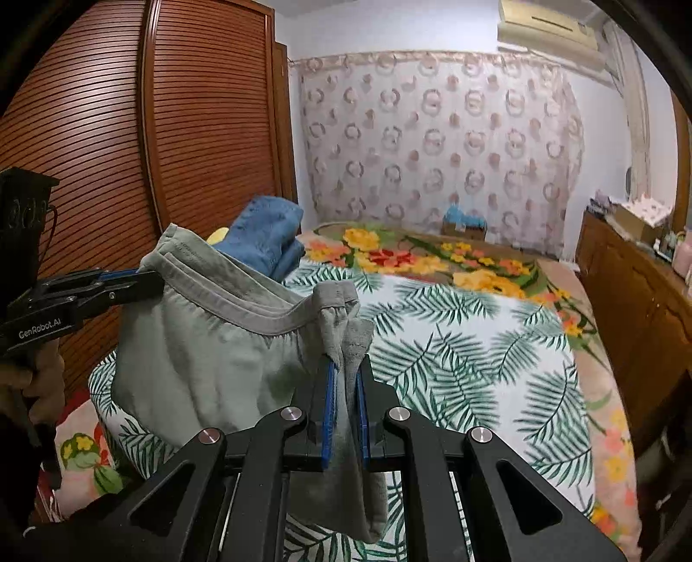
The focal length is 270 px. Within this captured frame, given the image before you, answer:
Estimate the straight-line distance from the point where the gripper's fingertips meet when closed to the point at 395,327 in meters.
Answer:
0.264

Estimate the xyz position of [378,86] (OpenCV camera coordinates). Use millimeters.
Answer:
(271, -1596, 1593)

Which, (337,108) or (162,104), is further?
(337,108)

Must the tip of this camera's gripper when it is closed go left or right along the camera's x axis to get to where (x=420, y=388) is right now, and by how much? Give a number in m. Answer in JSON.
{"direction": "right", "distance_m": 0.085}

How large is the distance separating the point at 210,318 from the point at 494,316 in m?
0.391

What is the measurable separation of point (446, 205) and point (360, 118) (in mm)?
959

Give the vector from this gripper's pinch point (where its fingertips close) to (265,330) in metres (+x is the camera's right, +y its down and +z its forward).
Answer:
(-0.046, -0.018, 0.026)

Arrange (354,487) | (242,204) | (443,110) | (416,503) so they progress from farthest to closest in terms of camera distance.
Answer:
1. (443,110)
2. (242,204)
3. (354,487)
4. (416,503)

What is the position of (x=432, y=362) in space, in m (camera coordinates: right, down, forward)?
(0.110, 0.077, 0.319)

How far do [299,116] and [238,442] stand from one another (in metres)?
2.472

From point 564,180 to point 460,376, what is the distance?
2.123m

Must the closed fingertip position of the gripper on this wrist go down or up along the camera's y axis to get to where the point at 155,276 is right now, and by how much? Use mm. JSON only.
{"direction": "up", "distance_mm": 52}

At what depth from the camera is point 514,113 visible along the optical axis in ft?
4.393

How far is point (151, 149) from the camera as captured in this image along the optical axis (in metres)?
0.651

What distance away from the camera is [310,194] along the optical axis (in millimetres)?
2313

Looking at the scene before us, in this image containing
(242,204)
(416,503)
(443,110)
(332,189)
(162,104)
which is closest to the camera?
(416,503)

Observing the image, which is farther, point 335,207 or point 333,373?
point 335,207

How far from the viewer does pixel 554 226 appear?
5.291ft

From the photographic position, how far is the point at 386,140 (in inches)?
71.94

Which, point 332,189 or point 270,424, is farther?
point 332,189

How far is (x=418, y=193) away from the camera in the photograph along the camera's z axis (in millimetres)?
1981

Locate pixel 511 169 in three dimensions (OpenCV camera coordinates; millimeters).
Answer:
(1247, -958, 1579)

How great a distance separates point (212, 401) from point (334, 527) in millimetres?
95

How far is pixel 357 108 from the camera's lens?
1.746m

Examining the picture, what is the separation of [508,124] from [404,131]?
0.808 m

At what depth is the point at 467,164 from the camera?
1.715m

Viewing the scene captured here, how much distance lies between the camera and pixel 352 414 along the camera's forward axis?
100 millimetres
